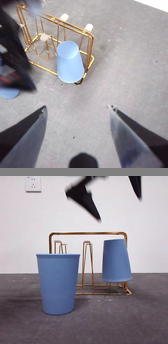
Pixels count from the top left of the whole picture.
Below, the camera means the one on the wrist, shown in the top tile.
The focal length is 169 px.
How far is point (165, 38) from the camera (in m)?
0.66
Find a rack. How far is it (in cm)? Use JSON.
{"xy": [64, 16], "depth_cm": 49.6}
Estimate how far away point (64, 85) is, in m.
0.53
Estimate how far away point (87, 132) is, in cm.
47.0
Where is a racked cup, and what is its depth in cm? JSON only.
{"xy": [69, 63], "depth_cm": 41.8}
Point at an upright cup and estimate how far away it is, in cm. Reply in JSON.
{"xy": [5, 92], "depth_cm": 44.8}
